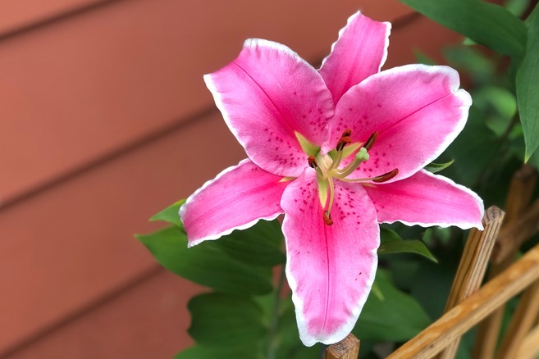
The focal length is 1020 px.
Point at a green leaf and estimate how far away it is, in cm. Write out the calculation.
Pixel: (208, 261)
Edges: (138, 237), (271, 284)
Span in the image = √((271 − 138)² + (284 − 237)²) = 141 px
Actual span ≈ 10.1 cm
Depth = focal length × actual span ÷ span in the image = 1020 × 10.1 ÷ 141 = 73.1 cm
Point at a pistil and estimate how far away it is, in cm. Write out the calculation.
Pixel: (335, 172)
Edges: (319, 193), (377, 134)
Span in the image = √((377 − 319)² + (193 − 134)²) = 83 px
Actual span ≈ 4.7 cm
Depth = focal length × actual span ÷ span in the image = 1020 × 4.7 ÷ 83 = 57.8 cm
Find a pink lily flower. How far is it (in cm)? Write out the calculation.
Pixel: (332, 162)
Edges: (303, 342), (376, 22)
Span in the image = √((376 − 303)² + (342 − 22)²) = 328 px
Actual span ≈ 18.3 cm
Depth = focal length × actual span ÷ span in the image = 1020 × 18.3 ÷ 328 = 56.9 cm
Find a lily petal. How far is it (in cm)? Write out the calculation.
Pixel: (328, 257)
Edges: (310, 169), (330, 343)
Span in the image = √((330 − 310)² + (343 − 169)²) = 175 px
Actual span ≈ 9.4 cm
Depth = focal length × actual span ÷ span in the image = 1020 × 9.4 ÷ 175 = 54.8 cm
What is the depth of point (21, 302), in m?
0.99
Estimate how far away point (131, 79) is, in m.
0.92
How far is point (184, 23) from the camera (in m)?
0.93
